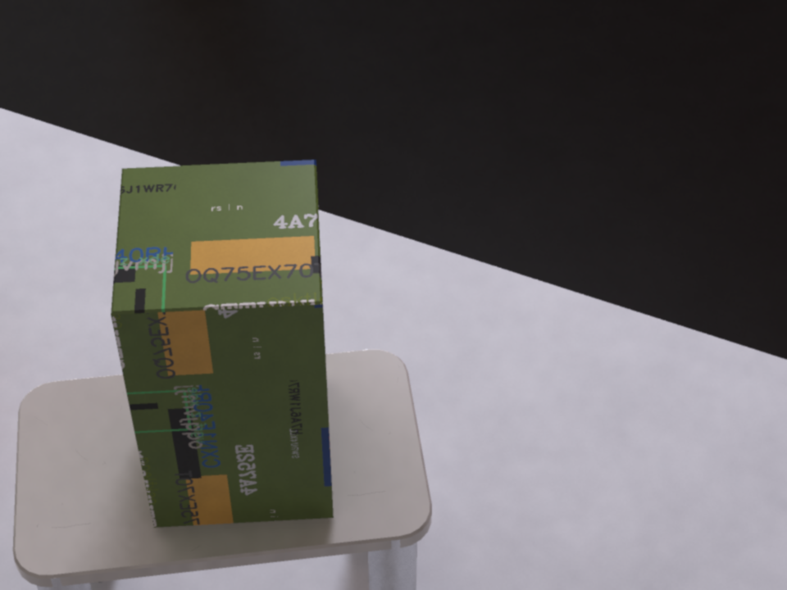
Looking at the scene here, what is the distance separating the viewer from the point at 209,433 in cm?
56.1

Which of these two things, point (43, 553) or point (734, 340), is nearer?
point (43, 553)

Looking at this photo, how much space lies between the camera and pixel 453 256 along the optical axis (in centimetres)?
88.0

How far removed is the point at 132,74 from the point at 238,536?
5.629 ft

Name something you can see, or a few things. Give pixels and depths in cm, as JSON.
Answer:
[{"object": "box", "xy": [225, 340], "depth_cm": 52.3}]

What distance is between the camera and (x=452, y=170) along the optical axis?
2.101 meters

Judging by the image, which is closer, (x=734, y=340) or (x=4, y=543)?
(x=4, y=543)

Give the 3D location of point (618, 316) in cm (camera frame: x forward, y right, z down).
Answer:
(84.9, 12.4, 1.2)

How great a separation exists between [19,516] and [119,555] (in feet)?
0.148

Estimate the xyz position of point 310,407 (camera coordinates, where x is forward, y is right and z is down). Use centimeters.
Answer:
(55.3, -3.0, 4.0)

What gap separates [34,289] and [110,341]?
2.38 inches

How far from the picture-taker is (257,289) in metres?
0.517

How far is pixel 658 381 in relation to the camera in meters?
0.818

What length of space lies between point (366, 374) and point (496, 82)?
161.4 centimetres

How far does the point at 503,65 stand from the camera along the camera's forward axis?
2.251m

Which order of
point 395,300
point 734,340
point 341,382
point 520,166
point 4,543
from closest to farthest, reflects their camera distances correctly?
point 341,382 < point 4,543 < point 395,300 < point 734,340 < point 520,166

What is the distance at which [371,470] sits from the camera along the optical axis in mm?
622

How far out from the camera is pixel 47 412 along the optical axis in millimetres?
642
